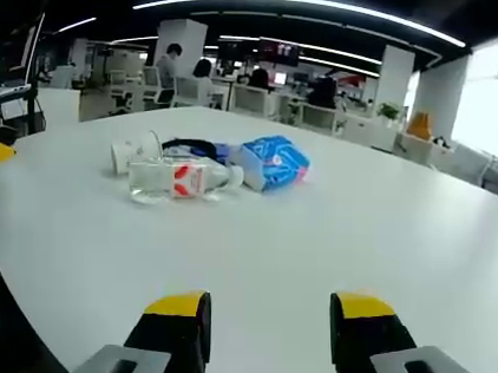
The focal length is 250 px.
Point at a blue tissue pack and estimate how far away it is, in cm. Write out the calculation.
Location: (273, 164)
Edges: (262, 137), (279, 188)
Apparent size = sqrt((279 - 262)^2 + (188 - 137)^2) = 54 px
Actual size: about 10.2 cm
Distance from the camera = focal length * actual size / apparent size = 250 * 10.2 / 54 = 47.2 cm
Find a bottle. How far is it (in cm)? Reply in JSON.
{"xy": [168, 178], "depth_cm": 34.2}
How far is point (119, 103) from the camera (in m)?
4.137
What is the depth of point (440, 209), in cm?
55.0
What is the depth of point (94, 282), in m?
0.190
